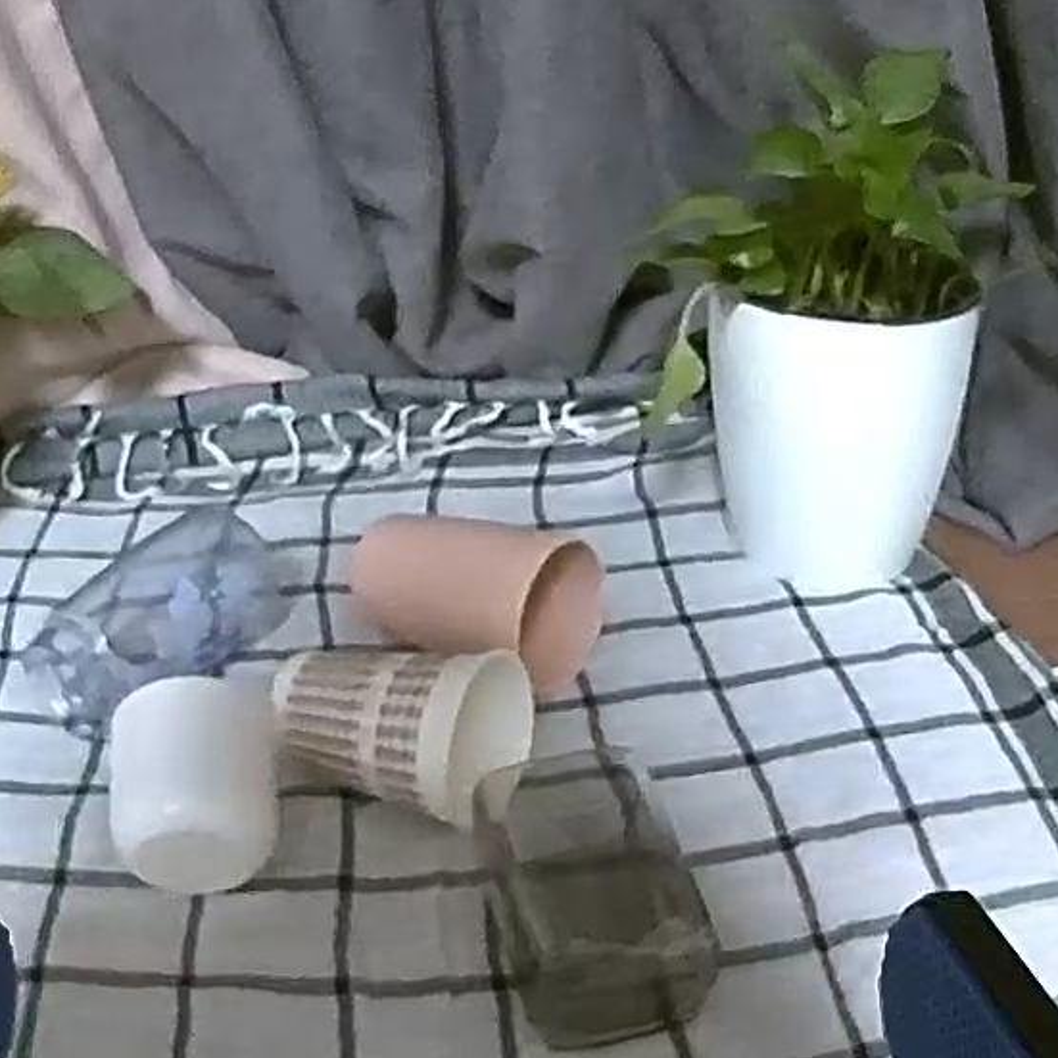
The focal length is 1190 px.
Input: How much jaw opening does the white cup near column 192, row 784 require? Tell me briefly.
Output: Width-wise, the white cup near column 192, row 784 comes in at 66 millimetres.
